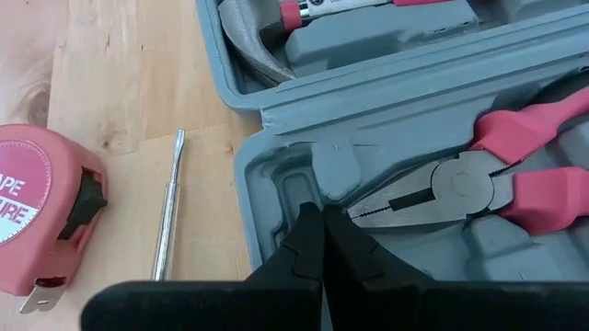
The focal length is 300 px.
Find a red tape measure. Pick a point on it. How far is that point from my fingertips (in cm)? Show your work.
Where the fingertips would meet: at (324, 220), depth ~ 11.0 cm
Red tape measure: at (46, 211), depth ~ 10.4 cm
Forward = object depth - fingertip depth = 10.4 - 11.0 = -0.6 cm
Right of the fingertips ~ -9.8 cm
Down from the fingertips ~ -0.4 cm
Total distance = sqrt(forward**2 + right**2 + down**2) = sqrt((-0.6)**2 + (-9.8)**2 + (-0.4)**2) = 9.8 cm
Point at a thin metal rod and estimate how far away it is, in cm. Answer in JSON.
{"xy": [167, 216], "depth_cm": 12.0}
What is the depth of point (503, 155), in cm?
10.3
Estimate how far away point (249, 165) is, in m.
0.10
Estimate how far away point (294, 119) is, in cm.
10.3
